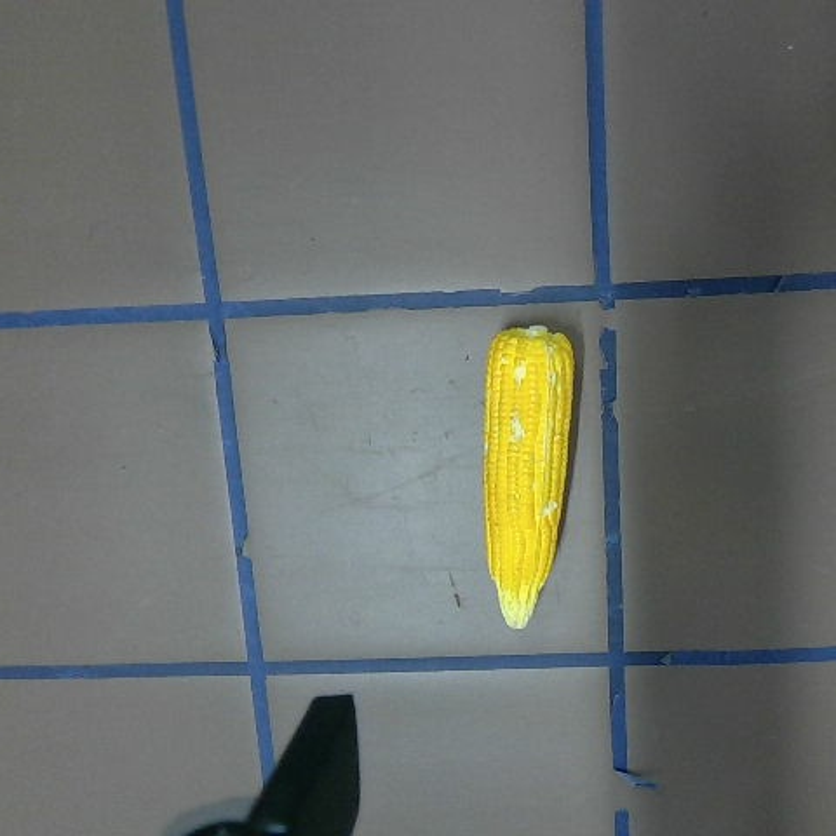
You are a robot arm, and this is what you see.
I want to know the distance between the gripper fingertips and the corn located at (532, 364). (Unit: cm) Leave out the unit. 29.6
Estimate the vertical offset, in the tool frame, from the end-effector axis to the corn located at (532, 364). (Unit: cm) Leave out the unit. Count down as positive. -5.6
